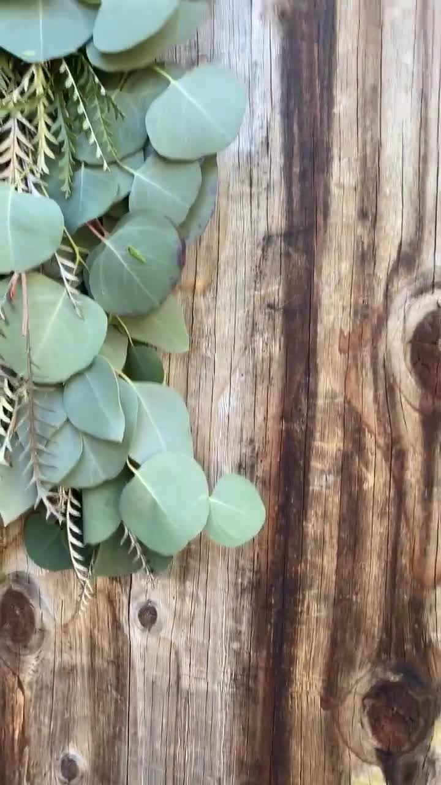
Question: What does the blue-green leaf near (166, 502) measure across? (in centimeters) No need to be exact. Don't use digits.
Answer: five centimetres

